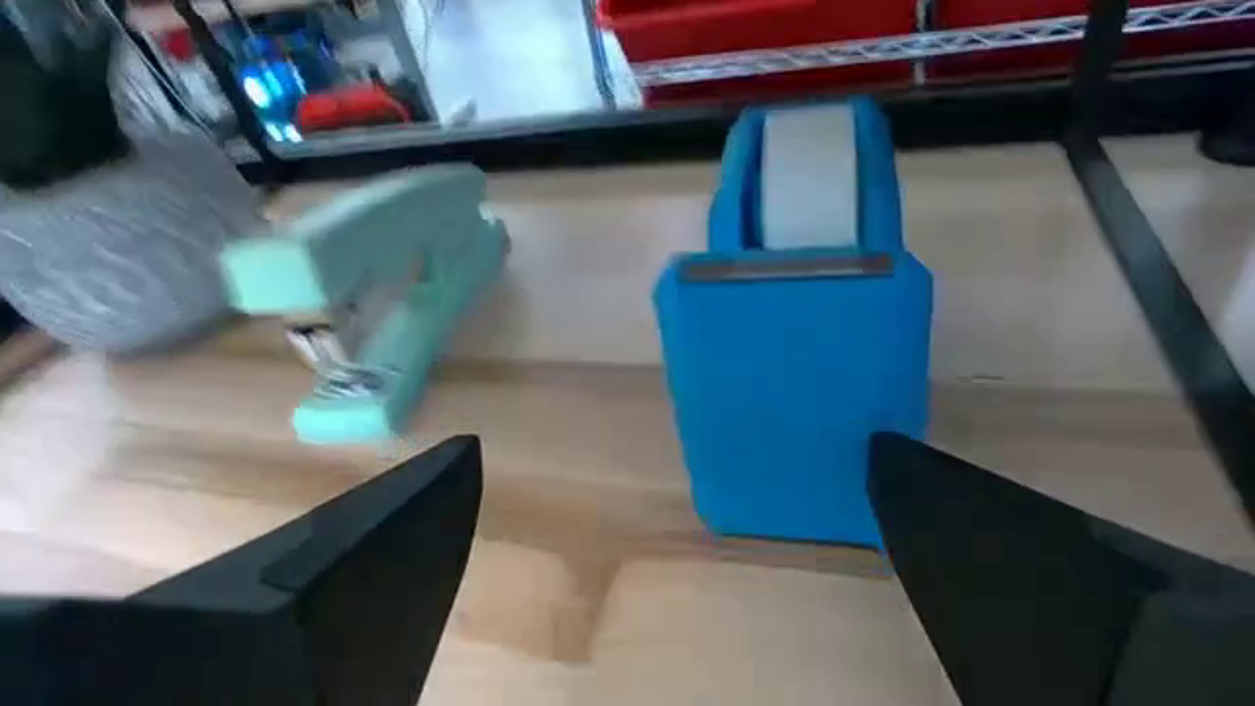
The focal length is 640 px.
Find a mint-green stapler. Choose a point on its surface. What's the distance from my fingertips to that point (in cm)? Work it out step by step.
Where the fingertips would meet: at (688, 461), depth ≈ 10.9 cm
Mint-green stapler: at (373, 271), depth ≈ 18.7 cm
Forward = object depth − fingertip depth = 18.7 − 10.9 = 7.8 cm
Right of the fingertips ≈ -8.5 cm
Down from the fingertips ≈ -4.2 cm
Straight-line distance = √(forward² + right² + down²) = √(7.8² + (-8.5)² + (-4.2)²) = 12.3 cm
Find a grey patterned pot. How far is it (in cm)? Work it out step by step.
Pixel: (114, 236)
Edges: (100, 166), (163, 346)
Span in pixels = √((163 − 100)² + (346 − 166)²) = 191 px
Actual span ≈ 6.9 cm
Depth = focal length × actual span ÷ span in pixels = 640 × 6.9 ÷ 191 = 23.1 cm
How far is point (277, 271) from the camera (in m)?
0.164
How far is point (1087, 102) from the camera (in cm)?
23.6
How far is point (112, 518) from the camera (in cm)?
18.7
